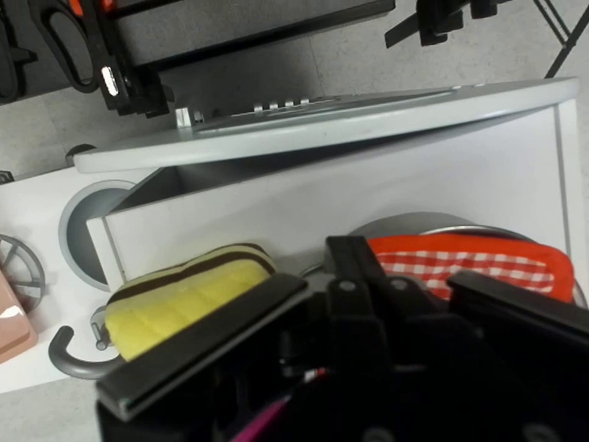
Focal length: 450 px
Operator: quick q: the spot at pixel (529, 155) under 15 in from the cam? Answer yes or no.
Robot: yes
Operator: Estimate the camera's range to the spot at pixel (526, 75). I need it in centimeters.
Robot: 106.3 cm
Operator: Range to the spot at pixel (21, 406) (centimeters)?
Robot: 120.6 cm
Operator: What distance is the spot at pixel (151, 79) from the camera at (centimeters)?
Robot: 40.3 cm
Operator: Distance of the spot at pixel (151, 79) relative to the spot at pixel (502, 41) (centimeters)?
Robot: 91.6 cm
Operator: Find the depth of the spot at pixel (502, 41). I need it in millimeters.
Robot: 1041 mm
